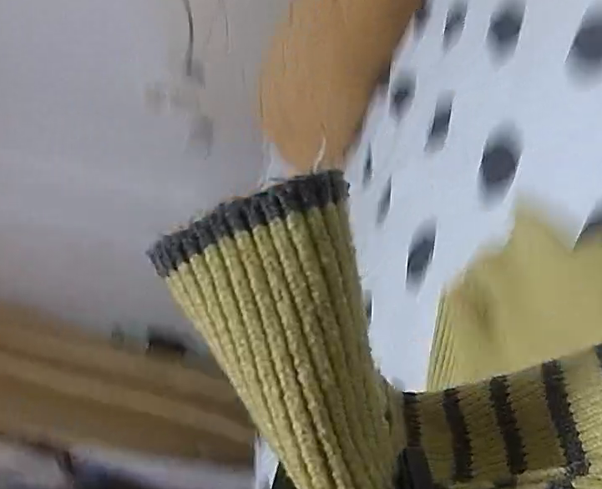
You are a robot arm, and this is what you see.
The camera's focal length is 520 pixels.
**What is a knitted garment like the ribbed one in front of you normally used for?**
Wearing to keep warm

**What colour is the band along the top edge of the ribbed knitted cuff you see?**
The band along the top edge is dark grey.

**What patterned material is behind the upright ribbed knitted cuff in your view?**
White material with dark spots

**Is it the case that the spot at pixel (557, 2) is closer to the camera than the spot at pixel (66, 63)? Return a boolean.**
true

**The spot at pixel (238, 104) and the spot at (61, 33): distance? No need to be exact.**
0.7 m

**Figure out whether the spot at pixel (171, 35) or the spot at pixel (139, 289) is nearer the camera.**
the spot at pixel (171, 35)

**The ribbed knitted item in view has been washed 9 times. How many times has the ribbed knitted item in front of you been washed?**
It has been washed 9 times.

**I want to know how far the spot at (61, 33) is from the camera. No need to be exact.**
1.6 m

